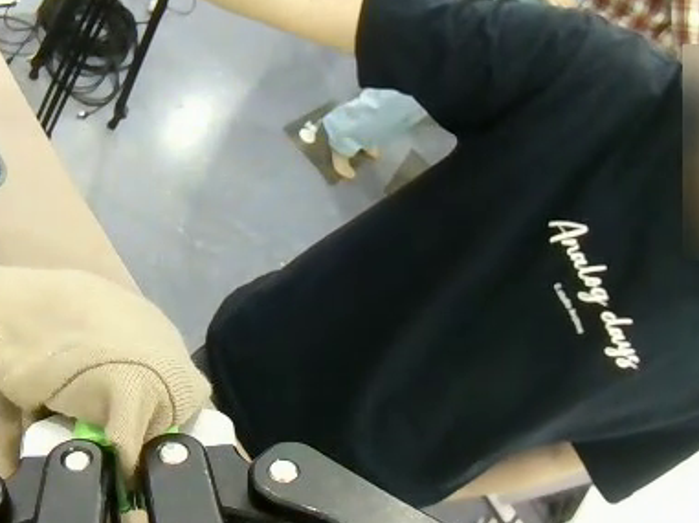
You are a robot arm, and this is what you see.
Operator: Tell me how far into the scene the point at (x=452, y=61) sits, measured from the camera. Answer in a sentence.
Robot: From where the picture was taken, the point at (x=452, y=61) is about 41.8 cm away.
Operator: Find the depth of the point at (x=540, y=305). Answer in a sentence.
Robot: Looking through the camera, the point at (x=540, y=305) is about 45.2 cm away.
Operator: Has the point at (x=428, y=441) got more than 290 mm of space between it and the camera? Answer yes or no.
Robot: Yes
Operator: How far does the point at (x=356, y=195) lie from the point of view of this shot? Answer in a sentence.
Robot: The z-distance from the camera to the point at (x=356, y=195) is 213.0 cm.
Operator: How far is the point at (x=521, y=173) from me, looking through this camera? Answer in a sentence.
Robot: In this image, the depth of the point at (x=521, y=173) is roughly 44.3 cm.
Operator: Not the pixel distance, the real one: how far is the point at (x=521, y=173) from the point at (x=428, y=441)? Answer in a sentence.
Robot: Measured point to point, the point at (x=521, y=173) and the point at (x=428, y=441) are 21.9 cm apart.
